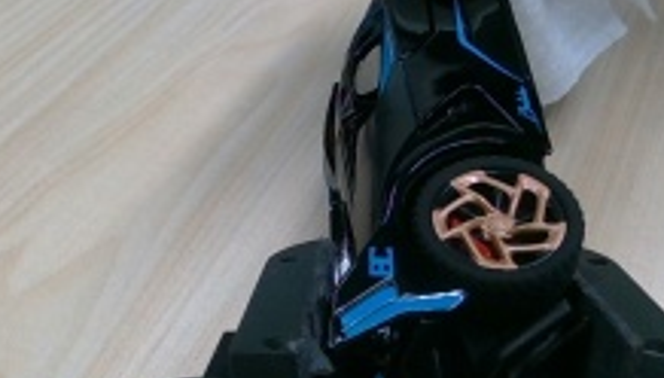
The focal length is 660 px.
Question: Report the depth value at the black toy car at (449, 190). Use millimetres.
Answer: ~74 mm

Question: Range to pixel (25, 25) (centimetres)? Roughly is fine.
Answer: ~24 cm

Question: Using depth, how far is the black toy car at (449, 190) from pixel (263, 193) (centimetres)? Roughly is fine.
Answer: ~11 cm

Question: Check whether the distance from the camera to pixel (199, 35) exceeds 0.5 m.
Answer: No

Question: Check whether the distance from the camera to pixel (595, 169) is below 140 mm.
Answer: No

